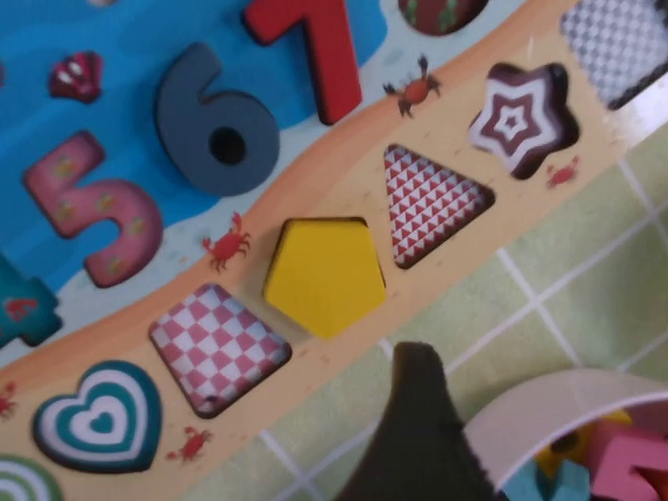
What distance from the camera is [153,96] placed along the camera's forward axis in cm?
16.2

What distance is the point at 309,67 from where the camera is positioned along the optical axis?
0.547 feet

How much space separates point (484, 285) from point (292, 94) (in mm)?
87

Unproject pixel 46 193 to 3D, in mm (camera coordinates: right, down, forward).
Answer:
(-74, -16, 164)

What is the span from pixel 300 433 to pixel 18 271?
9.6cm

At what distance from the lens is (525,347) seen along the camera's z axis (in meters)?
0.21

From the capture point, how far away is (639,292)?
21.3 centimetres

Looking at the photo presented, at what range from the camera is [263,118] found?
0.16 metres

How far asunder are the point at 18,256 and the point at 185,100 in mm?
60

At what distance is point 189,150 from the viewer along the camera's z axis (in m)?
0.16

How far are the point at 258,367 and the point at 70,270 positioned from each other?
5.9 cm

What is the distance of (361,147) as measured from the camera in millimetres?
177

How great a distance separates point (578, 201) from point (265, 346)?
0.11m

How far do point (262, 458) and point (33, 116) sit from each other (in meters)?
0.12

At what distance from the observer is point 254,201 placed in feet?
0.57

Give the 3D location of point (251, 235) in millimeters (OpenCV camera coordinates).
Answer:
(-24, -6, 176)

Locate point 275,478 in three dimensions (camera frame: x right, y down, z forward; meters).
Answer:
(-0.020, 0.072, 0.206)

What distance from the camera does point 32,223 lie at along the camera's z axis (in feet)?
0.54
